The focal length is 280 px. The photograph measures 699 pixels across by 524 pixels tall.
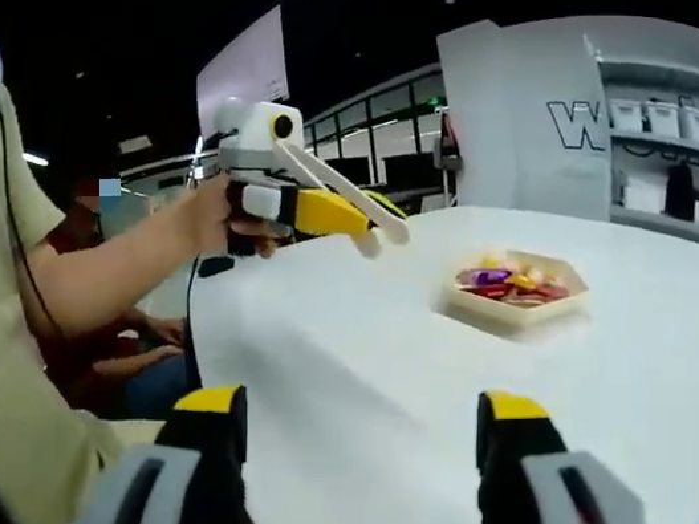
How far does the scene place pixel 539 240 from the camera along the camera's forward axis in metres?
0.565

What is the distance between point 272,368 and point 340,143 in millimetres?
5005

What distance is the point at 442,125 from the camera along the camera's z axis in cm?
246.1

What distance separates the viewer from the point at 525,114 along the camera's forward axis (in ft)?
6.233

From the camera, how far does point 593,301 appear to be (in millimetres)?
269

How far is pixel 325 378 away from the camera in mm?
240

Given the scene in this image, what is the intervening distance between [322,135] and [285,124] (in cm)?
526.9

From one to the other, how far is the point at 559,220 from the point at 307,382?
94.9 cm

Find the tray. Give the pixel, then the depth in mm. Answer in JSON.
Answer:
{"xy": [519, 311], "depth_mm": 241}

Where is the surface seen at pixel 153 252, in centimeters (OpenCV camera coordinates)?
(-20.2, -1.0, 23.5)

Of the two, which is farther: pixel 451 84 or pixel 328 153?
pixel 328 153

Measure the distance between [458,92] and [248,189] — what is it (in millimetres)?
2939

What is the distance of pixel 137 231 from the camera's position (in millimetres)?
231

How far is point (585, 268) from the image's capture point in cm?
37.2

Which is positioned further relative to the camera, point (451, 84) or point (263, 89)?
point (451, 84)

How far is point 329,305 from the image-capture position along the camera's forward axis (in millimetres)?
391

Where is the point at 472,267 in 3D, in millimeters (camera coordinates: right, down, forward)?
(192, 8, 405)

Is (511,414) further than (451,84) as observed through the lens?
No
